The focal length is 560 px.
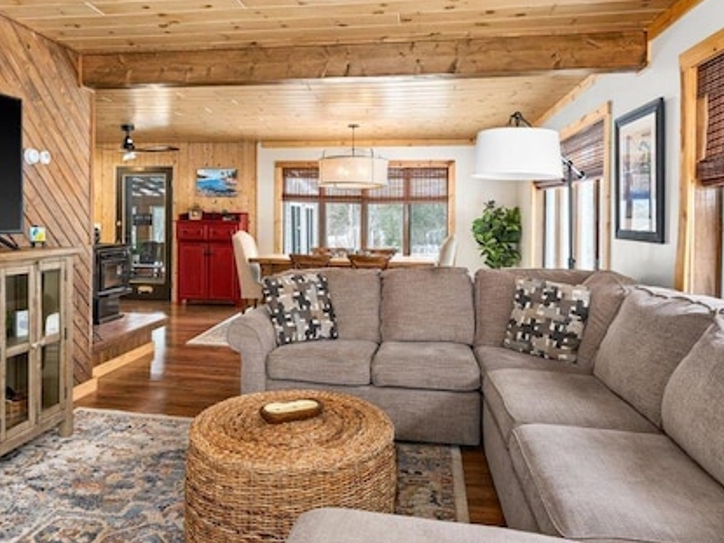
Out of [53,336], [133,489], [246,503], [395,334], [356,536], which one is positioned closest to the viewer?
[356,536]

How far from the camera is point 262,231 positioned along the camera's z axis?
7973mm

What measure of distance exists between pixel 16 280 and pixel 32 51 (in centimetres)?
154

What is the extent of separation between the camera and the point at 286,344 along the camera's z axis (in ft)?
11.0

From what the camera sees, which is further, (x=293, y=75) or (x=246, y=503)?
(x=293, y=75)

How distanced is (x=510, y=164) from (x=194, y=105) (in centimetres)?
387

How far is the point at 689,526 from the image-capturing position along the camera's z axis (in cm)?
141

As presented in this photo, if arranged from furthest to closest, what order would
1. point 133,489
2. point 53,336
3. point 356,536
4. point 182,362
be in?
1. point 182,362
2. point 53,336
3. point 133,489
4. point 356,536

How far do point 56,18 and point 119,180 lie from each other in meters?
5.39

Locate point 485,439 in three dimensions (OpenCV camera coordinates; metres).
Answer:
(0.61, 0.82, 2.86)

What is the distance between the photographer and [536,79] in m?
4.41

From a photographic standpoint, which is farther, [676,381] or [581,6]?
[581,6]

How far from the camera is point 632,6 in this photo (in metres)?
3.00

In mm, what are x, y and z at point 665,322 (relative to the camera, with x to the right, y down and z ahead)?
(1184, 193, 2265)

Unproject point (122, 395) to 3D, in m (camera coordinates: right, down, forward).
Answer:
(-1.63, 0.84, 3.85)

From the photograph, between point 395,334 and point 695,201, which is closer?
point 695,201

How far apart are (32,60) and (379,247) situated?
5228 millimetres

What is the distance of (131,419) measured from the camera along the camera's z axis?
11.0ft

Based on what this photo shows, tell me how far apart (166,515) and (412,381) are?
1.37 m

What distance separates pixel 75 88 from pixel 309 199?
443 cm

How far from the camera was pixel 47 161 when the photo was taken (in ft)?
11.2

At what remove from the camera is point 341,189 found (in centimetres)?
786

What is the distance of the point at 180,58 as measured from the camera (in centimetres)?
368
